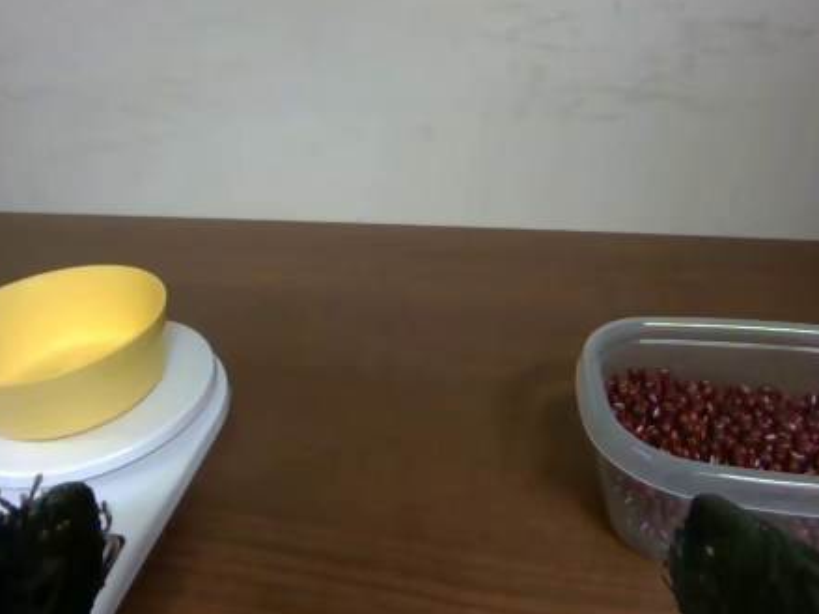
If the camera pans left, does the white scale located at 133,458 leave the frame later or earlier than whatever is at the centre right now?
Later.
Which side of the white scale located at 133,458 do I nudge, left or right, so it ends up farther from the middle of the image?
Right.
